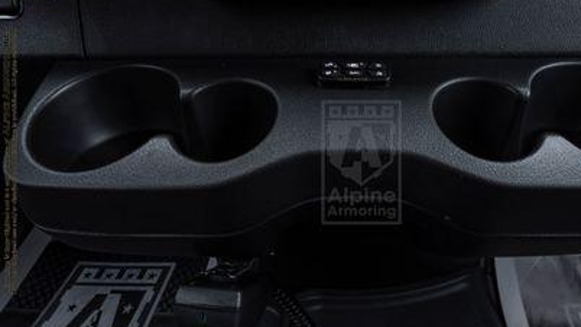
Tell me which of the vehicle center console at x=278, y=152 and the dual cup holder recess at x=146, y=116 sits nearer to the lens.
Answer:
The vehicle center console is closer to the camera.
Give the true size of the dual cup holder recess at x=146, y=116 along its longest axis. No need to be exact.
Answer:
It's 150 mm long.
